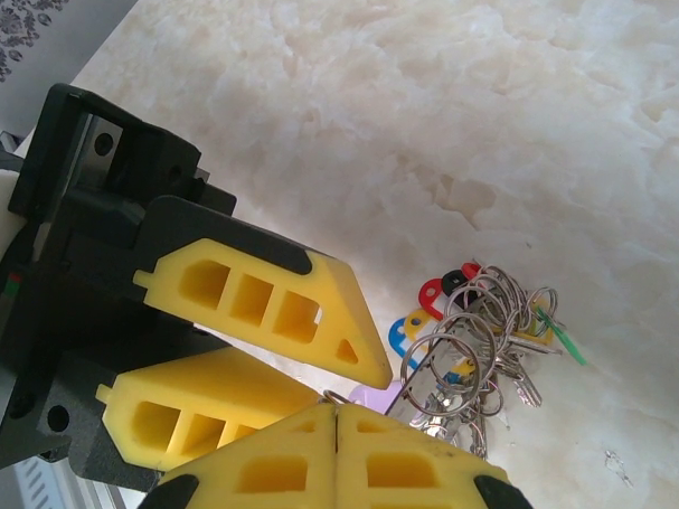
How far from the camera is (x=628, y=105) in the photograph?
0.25m

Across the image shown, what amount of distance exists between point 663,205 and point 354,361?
0.21m

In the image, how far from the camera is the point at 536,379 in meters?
0.23

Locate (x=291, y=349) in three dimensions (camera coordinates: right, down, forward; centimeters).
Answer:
(-1.1, 2.3, 10.4)

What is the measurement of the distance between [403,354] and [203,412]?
16.9cm

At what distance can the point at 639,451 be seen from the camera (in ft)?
0.65

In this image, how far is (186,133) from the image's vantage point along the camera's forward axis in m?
0.42

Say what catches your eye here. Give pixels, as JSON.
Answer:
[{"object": "keyring", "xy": [475, 329]}]

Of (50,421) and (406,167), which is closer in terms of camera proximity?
(50,421)

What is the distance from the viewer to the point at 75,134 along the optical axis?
0.11 m

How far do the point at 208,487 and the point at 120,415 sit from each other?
0.05 meters

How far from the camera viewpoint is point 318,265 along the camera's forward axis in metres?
0.10

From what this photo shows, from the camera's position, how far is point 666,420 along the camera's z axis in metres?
0.20

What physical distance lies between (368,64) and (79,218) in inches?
11.57

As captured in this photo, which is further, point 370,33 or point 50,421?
point 370,33

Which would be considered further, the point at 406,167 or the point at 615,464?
the point at 406,167

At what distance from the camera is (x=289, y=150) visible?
1.160ft

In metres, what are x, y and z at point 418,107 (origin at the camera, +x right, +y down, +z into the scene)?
(0.056, -0.104, 0.312)
